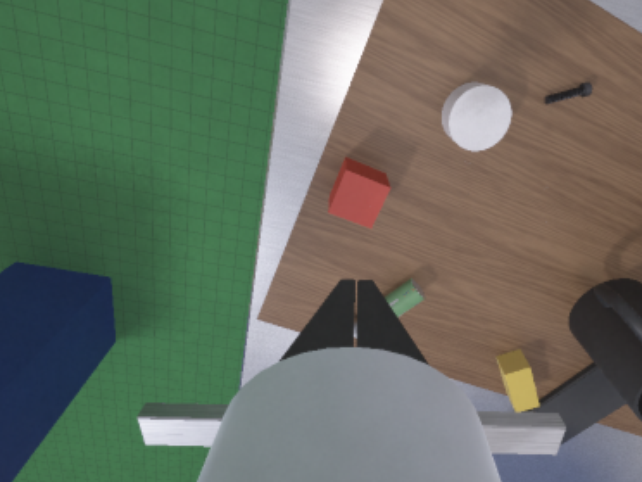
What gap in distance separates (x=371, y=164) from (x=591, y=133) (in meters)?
0.16

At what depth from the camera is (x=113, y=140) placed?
114.7cm

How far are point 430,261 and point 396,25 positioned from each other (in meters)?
0.18

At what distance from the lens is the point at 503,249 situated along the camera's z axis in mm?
314

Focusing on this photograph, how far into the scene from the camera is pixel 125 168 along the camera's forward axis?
1.18 metres

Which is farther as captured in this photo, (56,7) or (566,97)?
(56,7)

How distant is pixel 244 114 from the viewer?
3.590 ft

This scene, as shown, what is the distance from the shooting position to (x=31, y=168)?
119.6cm

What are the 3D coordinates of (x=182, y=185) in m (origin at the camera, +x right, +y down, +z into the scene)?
(-0.400, -0.158, 1.196)

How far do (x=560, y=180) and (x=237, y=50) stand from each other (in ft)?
3.08

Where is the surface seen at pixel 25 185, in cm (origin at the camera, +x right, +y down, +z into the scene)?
(-84.1, -15.4, 122.1)

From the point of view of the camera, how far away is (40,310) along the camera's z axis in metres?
1.17

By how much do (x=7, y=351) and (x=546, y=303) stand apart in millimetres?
1205

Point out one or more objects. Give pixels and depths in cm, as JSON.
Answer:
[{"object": "phone", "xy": [580, 401], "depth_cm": 38.1}, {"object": "battery", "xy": [402, 299], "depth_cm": 31.8}, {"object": "block", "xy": [358, 192], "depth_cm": 26.4}, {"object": "cylinder", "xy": [477, 116], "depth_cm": 24.8}, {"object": "bolt", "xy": [570, 94], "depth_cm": 25.1}]

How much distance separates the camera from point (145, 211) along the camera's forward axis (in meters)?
1.24

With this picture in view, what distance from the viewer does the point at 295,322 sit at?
1.174 feet
